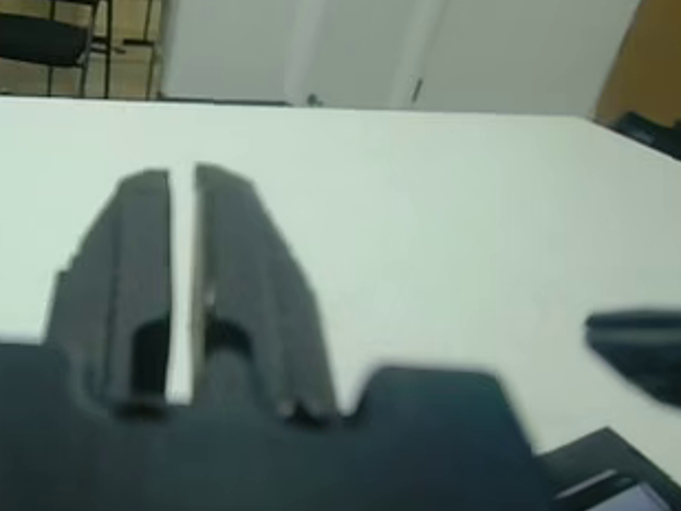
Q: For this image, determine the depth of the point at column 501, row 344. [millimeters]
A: 433
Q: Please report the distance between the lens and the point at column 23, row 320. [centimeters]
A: 31.5
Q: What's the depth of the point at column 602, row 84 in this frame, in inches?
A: 114.6
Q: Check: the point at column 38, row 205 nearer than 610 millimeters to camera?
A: yes
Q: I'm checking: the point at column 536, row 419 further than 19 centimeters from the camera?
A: yes
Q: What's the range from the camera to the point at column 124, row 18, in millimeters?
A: 2679
